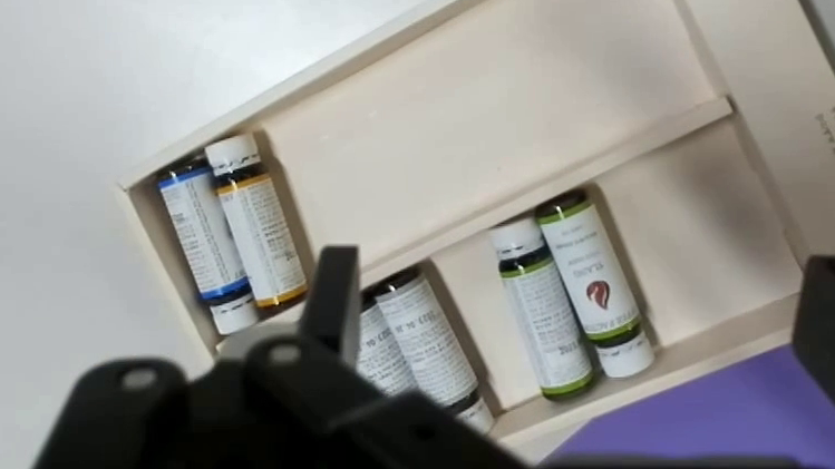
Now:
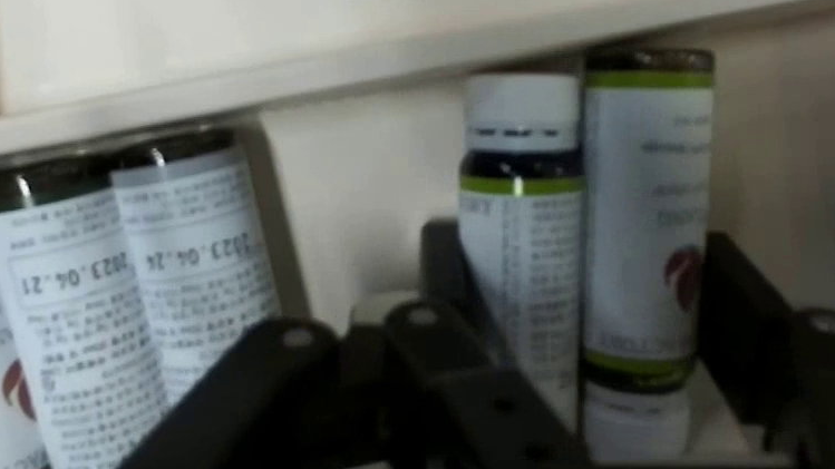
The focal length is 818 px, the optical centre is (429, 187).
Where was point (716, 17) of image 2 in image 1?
[599, 173]
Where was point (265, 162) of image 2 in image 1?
[437, 276]
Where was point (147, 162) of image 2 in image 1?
[388, 290]
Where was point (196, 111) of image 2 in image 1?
[398, 269]
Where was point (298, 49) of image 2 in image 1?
[434, 225]
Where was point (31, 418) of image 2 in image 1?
hidden
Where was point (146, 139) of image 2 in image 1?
[383, 281]
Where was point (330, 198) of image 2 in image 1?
[466, 284]
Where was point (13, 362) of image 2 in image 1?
hidden
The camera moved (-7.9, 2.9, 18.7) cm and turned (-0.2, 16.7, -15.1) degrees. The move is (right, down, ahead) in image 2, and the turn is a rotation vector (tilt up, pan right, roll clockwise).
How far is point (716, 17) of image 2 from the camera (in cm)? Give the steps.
Match in image 1: (599, 173)
Lens distortion: small
With the camera's turn undone = (599, 173) rotated by (0.2, -16.7, 15.1) degrees = (359, 183)
Shift in x = 359 - 716 = -357 px
Pixels from centre = 359 - 429 = -70 px
Depth = (focal length × move right - pixels from centre × move ahead) / shift = (818 × (-7.9) - (-70) × 18.7) / (-357) = (-6462.2 - (-1309)) / (-357) = -5153.2 / (-357) = 14.4 cm
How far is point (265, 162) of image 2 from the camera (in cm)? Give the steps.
Match in image 1: (437, 276)
Lens distortion: small
With the camera's turn undone = (437, 276) rotated by (0.2, -16.7, 15.1) degrees = (170, 244)
Shift in x = 170 - 265 = -95 px
Pixels from centre = 170 - 429 = -259 px
Depth = (focal length × move right - pixels from centre × move ahead) / shift = (818 × (-7.9) - (-259) × 18.7) / (-95) = (-6462.2 - (-4843.3)) / (-95) = -1618.9 / (-95) = 17.0 cm
